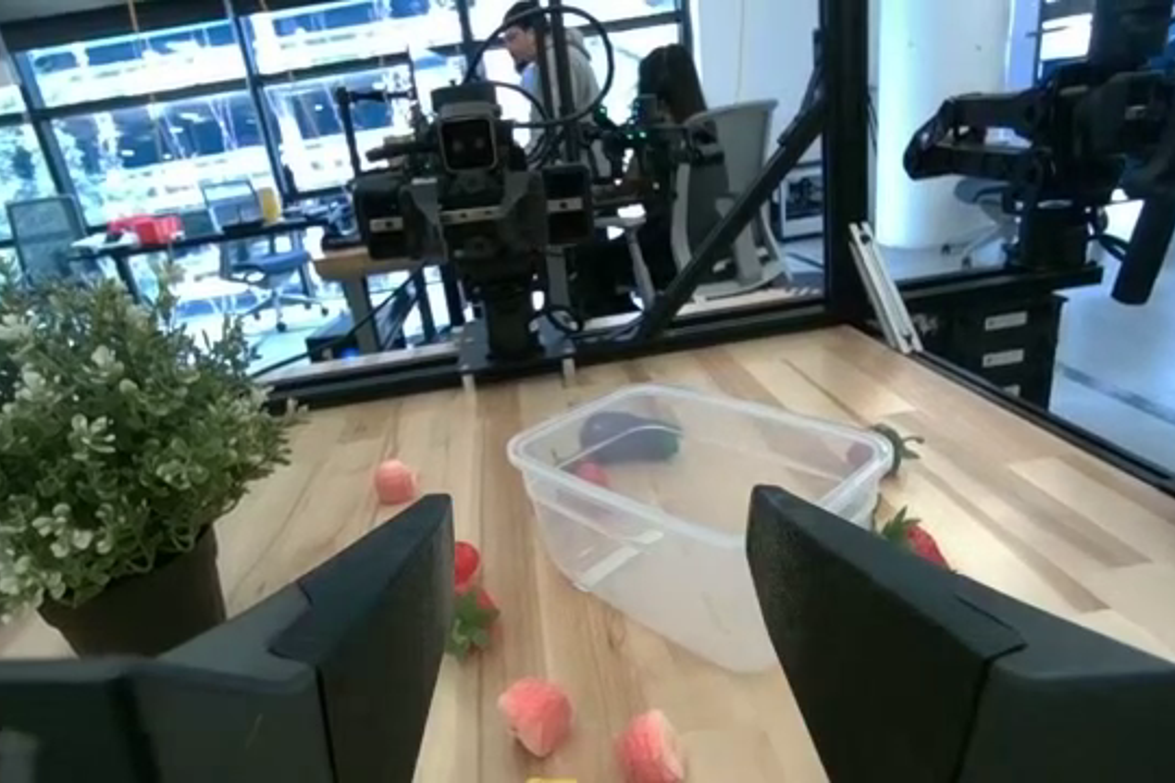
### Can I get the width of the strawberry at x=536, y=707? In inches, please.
1.2

